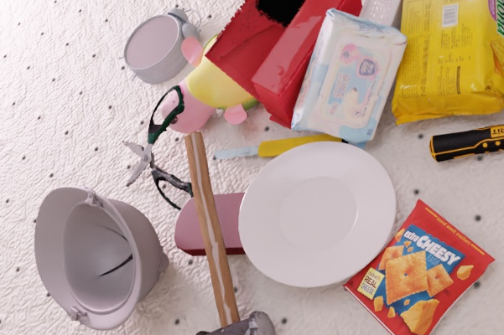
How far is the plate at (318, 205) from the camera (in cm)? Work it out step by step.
Edges: (238, 214), (396, 214)
Physical size ≈ 20.5 cm
Apparent size = 396 - 238 = 158 px
Focal length ≈ 770 px
Distance = focal length * physical size / apparent size = 770 * 20.5 / 158 = 99.9 cm
